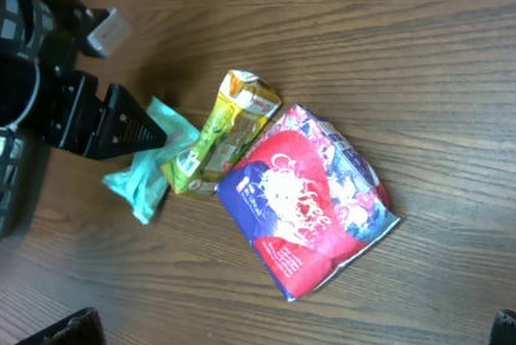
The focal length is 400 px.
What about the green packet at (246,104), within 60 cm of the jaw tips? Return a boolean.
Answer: true
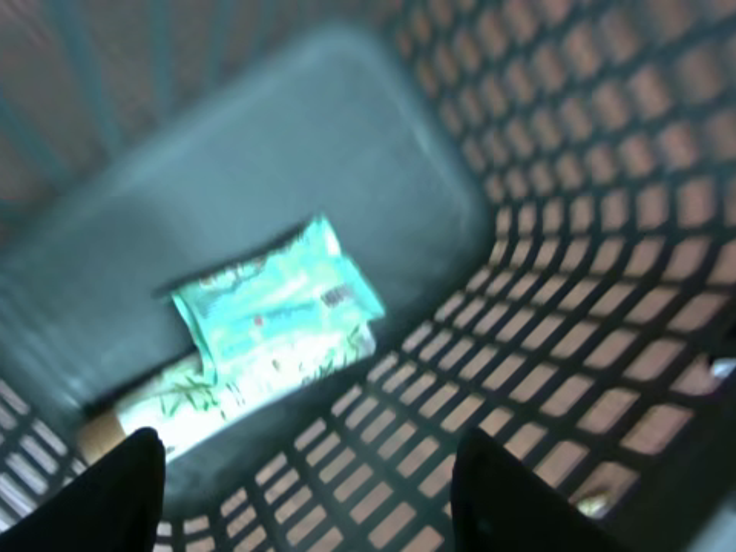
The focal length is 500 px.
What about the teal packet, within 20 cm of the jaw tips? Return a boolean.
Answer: false
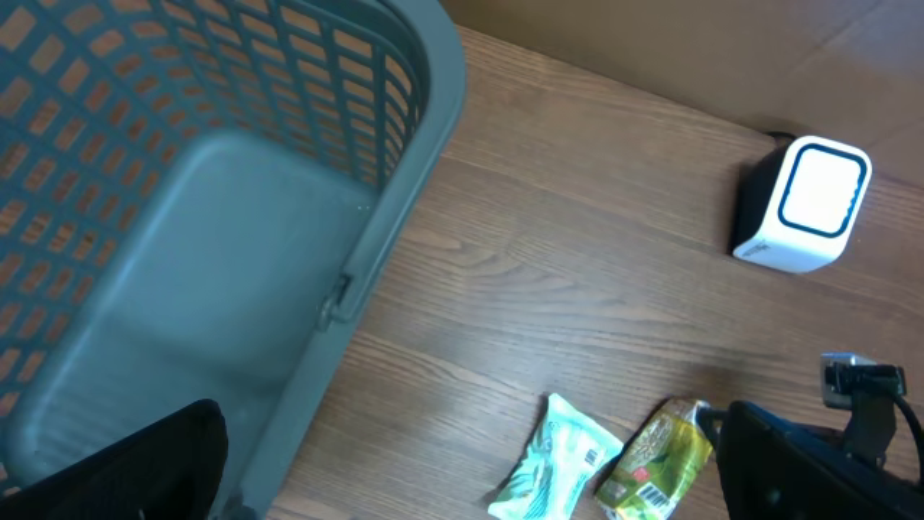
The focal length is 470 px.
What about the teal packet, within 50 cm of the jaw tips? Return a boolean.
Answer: true
